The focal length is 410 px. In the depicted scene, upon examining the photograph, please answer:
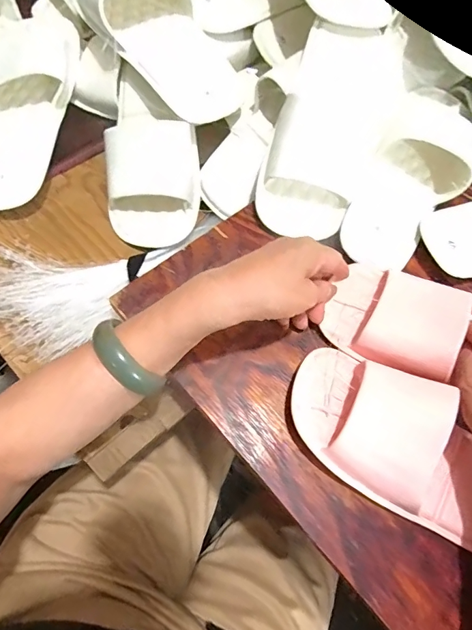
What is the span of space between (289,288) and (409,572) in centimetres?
23.3

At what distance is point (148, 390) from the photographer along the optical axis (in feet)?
1.010

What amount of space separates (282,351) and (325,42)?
1.065 ft

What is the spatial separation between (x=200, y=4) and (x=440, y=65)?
0.945ft

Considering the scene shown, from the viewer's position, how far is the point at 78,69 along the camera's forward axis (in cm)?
50.5

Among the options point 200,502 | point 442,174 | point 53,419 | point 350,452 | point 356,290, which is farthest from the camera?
point 200,502

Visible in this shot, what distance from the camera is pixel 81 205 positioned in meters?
0.465

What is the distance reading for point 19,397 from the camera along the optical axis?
27.9 cm

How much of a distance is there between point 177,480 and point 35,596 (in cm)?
17.3

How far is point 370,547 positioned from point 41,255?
1.300 ft

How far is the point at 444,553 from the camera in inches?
12.50

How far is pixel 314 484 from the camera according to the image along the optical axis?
327 mm

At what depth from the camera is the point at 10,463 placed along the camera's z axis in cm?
27.5

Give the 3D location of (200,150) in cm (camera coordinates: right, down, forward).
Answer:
(-4.0, -18.4, 46.1)

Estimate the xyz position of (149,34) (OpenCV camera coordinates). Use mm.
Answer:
(-98, -317, 465)

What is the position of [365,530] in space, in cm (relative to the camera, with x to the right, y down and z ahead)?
(10.0, 16.6, 31.6)

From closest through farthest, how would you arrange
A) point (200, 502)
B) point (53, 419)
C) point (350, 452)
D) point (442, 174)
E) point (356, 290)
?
point (53, 419) → point (350, 452) → point (356, 290) → point (442, 174) → point (200, 502)

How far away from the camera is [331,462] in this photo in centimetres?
31.9

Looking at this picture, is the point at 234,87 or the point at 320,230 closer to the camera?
the point at 320,230

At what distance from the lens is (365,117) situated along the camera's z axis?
427 mm

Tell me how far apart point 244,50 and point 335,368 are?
0.406 metres

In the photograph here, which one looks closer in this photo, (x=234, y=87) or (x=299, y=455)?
(x=299, y=455)

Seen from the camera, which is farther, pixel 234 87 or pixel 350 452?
pixel 234 87
